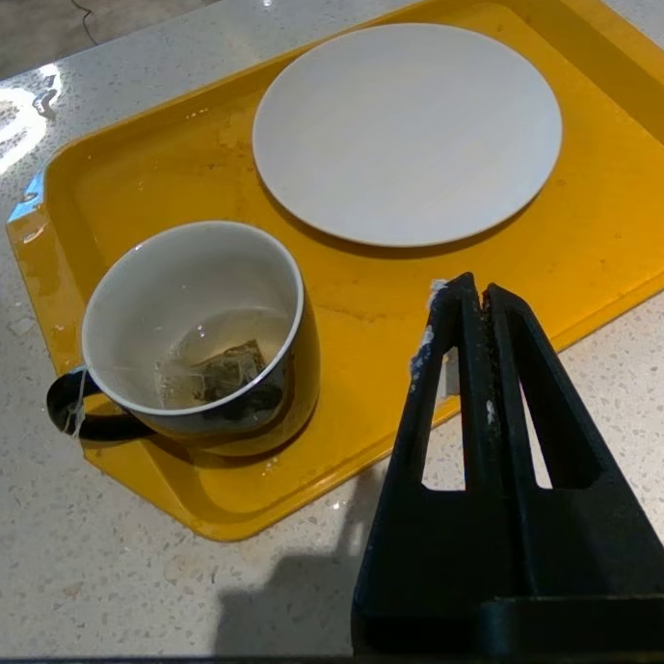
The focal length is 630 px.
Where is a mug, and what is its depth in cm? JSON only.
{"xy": [204, 286], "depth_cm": 29.8}
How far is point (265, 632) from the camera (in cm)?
28.4
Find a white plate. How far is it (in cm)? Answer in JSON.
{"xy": [410, 118], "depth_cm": 43.1}
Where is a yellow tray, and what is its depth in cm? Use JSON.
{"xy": [646, 204], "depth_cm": 40.4}
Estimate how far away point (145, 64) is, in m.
0.480
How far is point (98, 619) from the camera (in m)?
0.286
